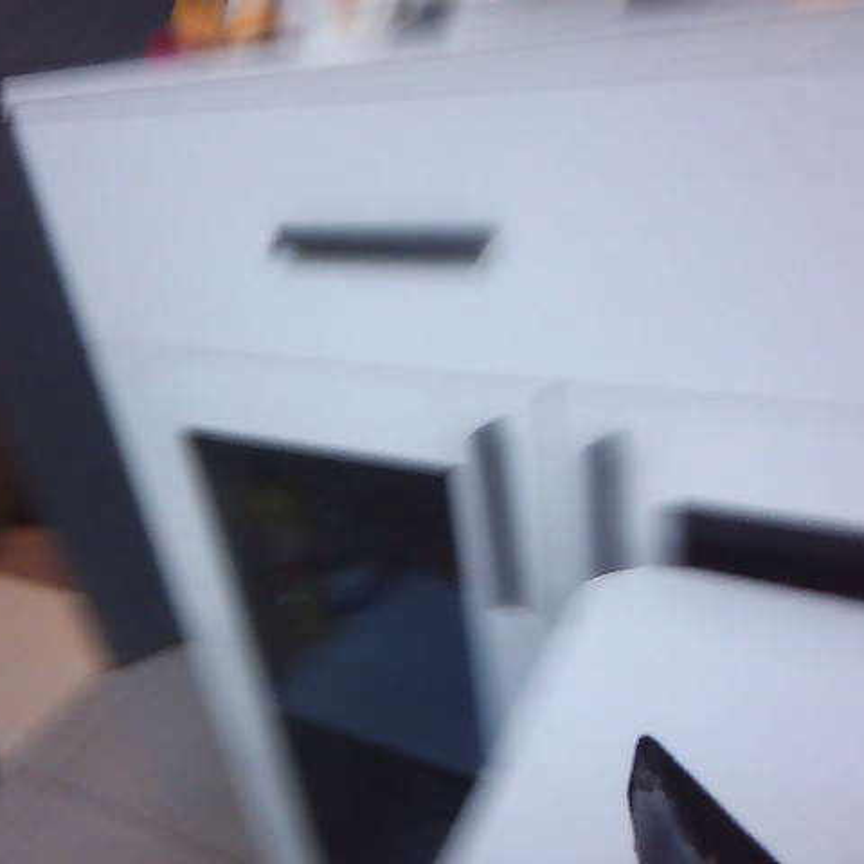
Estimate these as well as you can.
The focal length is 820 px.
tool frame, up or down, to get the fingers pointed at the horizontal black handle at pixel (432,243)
It's down.
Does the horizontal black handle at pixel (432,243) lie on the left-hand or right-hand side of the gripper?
My answer: right.
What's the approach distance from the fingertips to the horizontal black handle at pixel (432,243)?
16.0 inches ahead.
